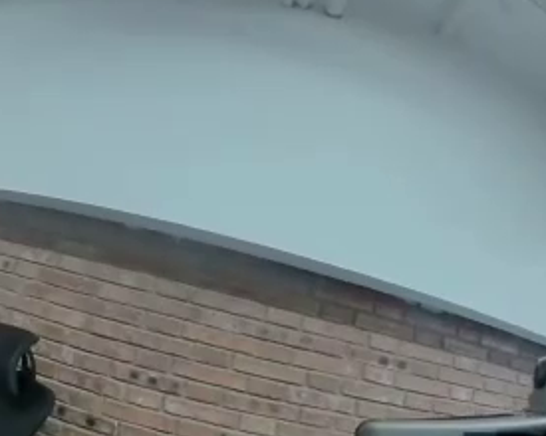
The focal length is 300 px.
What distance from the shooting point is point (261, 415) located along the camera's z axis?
76.6 centimetres

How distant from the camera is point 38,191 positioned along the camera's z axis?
0.904m

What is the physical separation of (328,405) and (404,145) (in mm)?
996

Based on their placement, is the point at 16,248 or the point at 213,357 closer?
the point at 213,357

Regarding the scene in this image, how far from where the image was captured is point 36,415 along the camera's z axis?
1.574ft

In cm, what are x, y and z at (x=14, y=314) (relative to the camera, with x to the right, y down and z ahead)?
(-89.4, 25.9, 82.9)

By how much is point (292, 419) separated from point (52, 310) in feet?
2.863

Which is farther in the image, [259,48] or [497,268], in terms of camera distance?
[259,48]

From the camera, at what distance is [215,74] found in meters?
1.202

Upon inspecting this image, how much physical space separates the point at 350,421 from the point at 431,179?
3.046 ft

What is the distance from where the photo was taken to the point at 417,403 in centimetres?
82.7

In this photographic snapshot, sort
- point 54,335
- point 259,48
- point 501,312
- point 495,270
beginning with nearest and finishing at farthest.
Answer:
point 54,335
point 501,312
point 495,270
point 259,48

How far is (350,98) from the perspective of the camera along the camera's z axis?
1.231m

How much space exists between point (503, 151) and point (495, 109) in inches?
11.80

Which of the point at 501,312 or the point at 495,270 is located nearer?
the point at 501,312

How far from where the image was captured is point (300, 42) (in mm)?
1368

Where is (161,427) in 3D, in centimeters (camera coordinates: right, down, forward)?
(-34.8, 59.7, 71.8)

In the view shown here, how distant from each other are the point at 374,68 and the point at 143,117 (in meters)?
0.987

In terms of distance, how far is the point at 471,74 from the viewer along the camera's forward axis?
4.992 ft

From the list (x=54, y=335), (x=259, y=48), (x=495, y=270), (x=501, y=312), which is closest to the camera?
(x=54, y=335)

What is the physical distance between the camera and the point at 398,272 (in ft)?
2.958

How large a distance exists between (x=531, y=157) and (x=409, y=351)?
4.022 feet

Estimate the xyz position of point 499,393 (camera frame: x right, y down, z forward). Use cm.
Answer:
(91.6, 63.1, 86.9)
